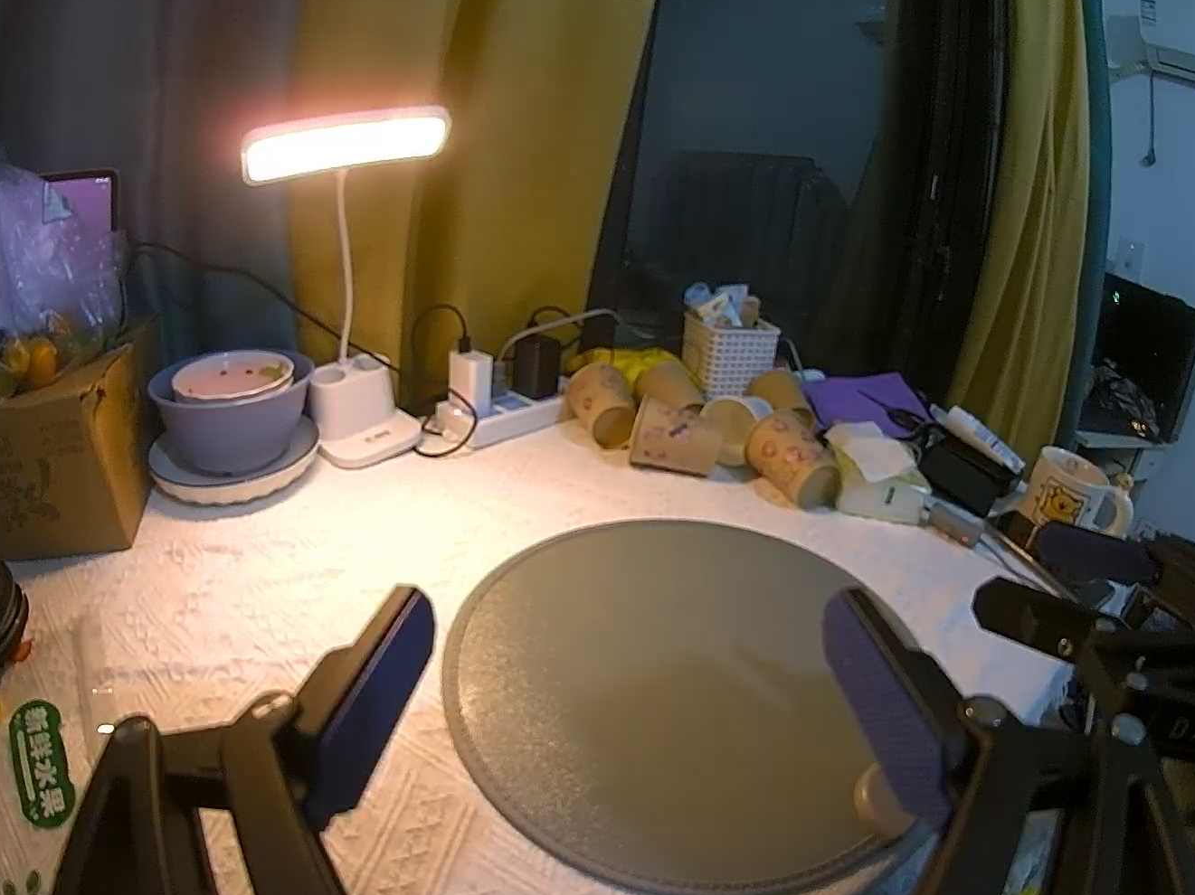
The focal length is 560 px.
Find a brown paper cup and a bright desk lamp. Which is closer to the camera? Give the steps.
Brown paper cup: pixel (600, 397), depth ≈ 57.6 cm
Bright desk lamp: pixel (354, 405), depth ≈ 49.7 cm
Comparison: 49.7 < 57.6
Answer: bright desk lamp
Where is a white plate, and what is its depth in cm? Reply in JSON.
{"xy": [177, 482], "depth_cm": 35.0}
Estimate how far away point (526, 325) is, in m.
0.625
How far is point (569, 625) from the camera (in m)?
0.339
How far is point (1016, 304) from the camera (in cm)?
96.1
